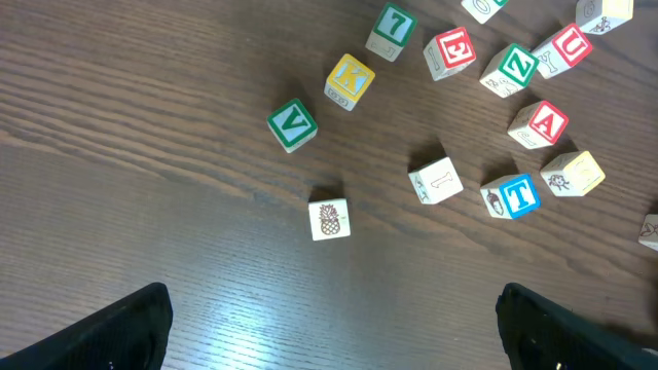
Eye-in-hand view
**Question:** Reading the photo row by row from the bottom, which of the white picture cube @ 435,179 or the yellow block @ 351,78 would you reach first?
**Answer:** The white picture cube.

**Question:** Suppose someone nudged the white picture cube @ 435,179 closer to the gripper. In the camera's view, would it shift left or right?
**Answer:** Left.

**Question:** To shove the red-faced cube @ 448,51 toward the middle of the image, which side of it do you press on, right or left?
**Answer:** Right.

